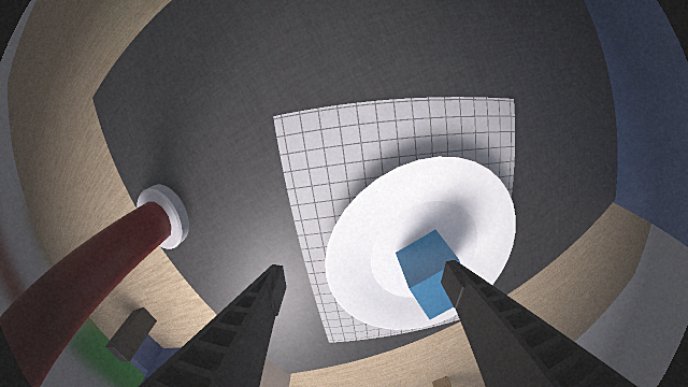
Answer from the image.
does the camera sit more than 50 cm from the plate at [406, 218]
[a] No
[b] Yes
a
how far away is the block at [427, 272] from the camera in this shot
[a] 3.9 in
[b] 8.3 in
b
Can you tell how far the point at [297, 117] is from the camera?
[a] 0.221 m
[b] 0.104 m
a
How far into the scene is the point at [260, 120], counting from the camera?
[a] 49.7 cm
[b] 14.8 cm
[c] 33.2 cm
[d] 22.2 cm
d
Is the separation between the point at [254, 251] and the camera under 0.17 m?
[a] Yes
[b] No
b
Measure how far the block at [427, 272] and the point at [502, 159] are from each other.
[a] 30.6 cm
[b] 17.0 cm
b
